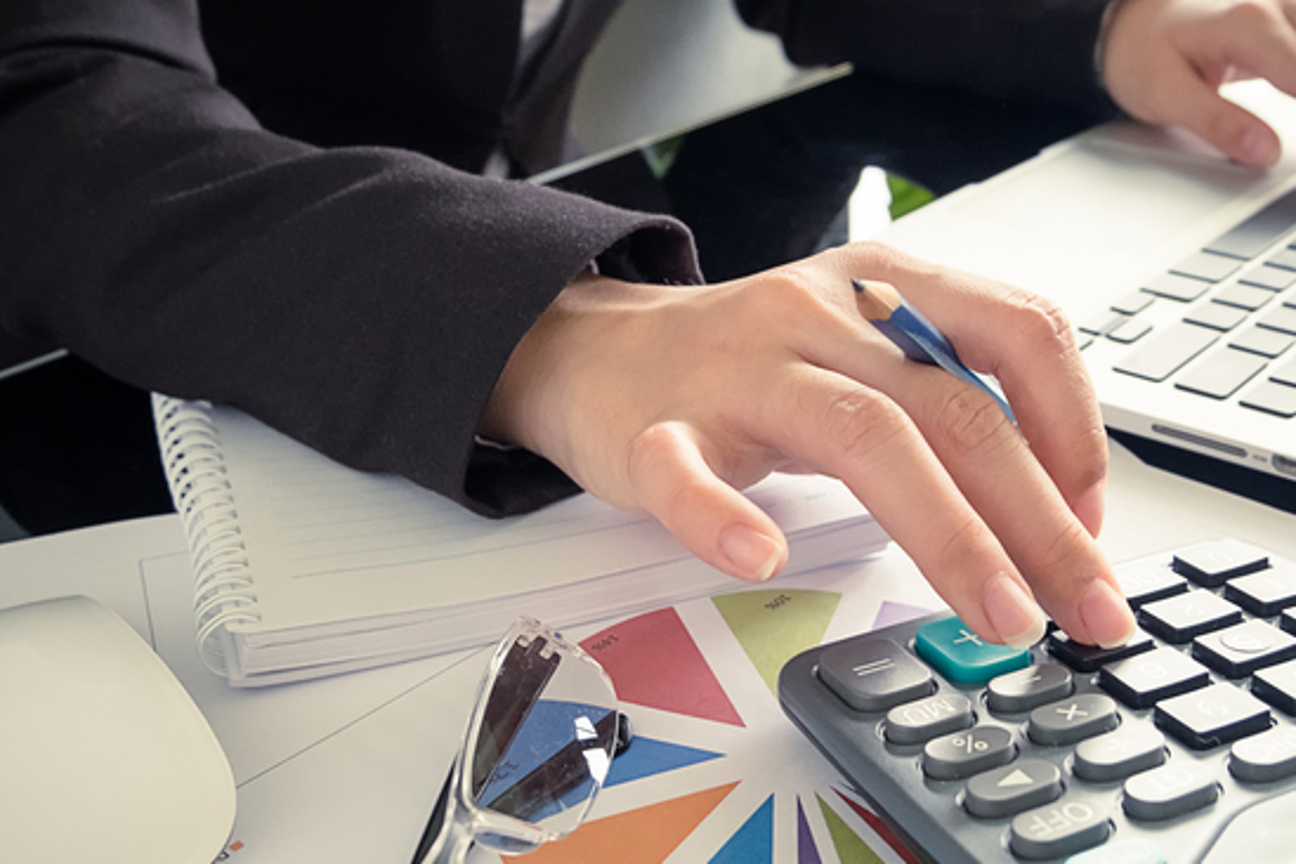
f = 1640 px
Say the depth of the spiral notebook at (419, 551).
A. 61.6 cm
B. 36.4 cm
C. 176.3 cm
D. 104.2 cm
B
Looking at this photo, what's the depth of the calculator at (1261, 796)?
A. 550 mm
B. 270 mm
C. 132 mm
B
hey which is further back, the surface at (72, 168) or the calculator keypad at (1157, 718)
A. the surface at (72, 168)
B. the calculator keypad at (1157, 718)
A
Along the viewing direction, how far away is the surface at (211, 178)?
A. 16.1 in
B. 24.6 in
A
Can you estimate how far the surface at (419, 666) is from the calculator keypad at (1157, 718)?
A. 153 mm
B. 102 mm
A
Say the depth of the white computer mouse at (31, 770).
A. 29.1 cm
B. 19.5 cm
A
